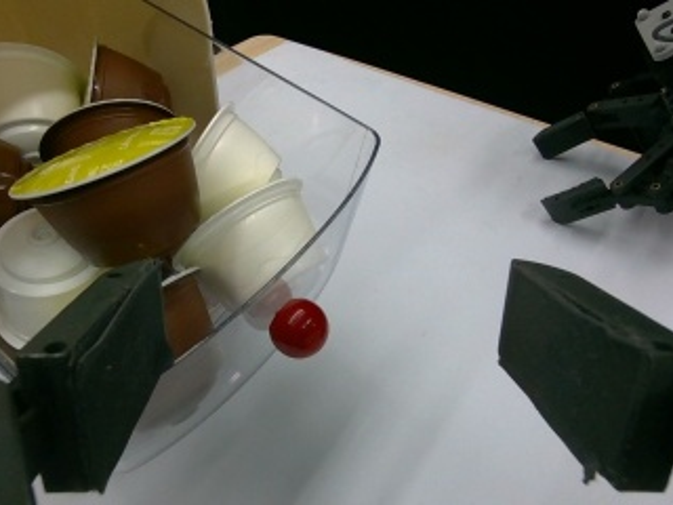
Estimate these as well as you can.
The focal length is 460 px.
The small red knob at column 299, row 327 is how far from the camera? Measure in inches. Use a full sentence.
The small red knob at column 299, row 327 appears at a camera distance of 5.2 inches.
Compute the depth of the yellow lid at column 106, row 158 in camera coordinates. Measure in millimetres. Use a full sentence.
The camera sees the yellow lid at column 106, row 158 at a depth of 112 millimetres.
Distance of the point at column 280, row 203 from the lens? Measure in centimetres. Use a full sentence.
The distance from the camera to the point at column 280, row 203 is 14.2 centimetres.
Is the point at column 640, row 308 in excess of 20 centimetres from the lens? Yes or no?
yes
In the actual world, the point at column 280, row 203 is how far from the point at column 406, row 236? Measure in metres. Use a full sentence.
Between the point at column 280, row 203 and the point at column 406, row 236, the distance is 0.200 metres.
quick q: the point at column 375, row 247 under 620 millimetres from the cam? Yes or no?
yes
